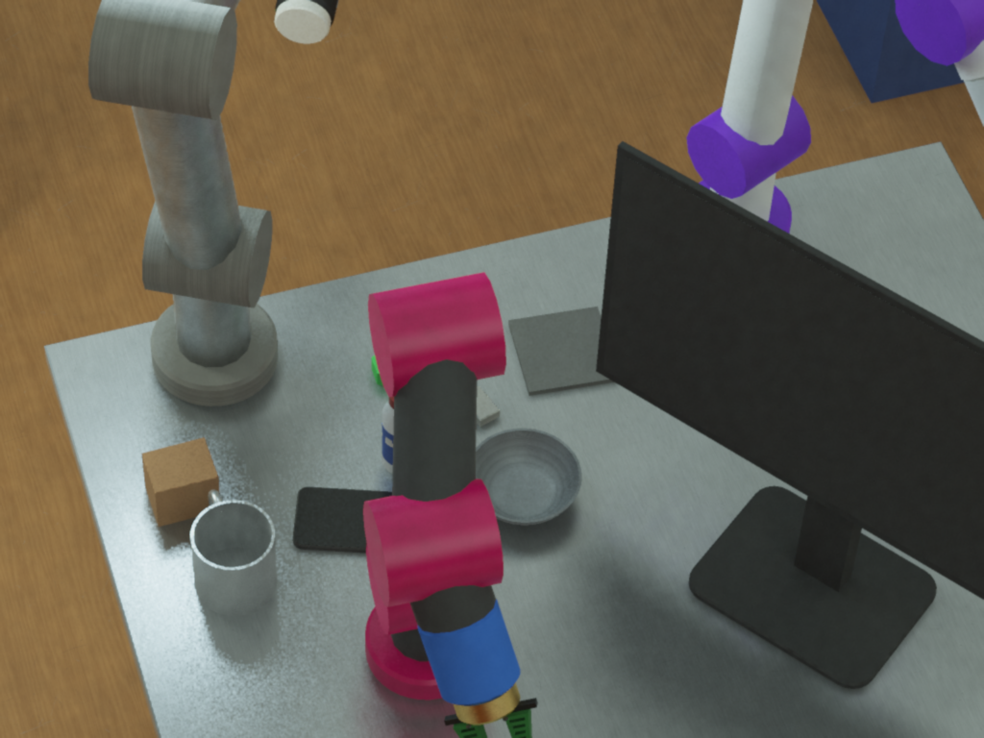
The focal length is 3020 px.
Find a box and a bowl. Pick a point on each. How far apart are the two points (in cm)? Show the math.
Box: at (179, 480), depth: about 311.6 cm
Bowl: at (528, 475), depth: about 320.5 cm
Difference in the image plane: about 36.1 cm
Depth difference = 320.5 - 311.6 = 8.9 cm
Total distance = sqrt(difference in the image plane^2 + depth difference^2) = sqrt(36.1^2 + 8.9^2) = 37.2 cm
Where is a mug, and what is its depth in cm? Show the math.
Pixel: (233, 556)
Edges: (231, 501), (236, 615)
Span in pixels = sqrt((236 - 231)^2 + (615 - 501)^2) = 114 px
Actual span: about 11.7 cm
Distance = focal length * actual span / span in pixels = 3020 * 11.7 / 114 = 309.9 cm
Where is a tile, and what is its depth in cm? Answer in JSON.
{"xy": [558, 350], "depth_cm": 330.6}
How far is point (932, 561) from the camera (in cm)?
296.1
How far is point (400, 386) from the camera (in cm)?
261.2
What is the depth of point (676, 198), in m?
2.829
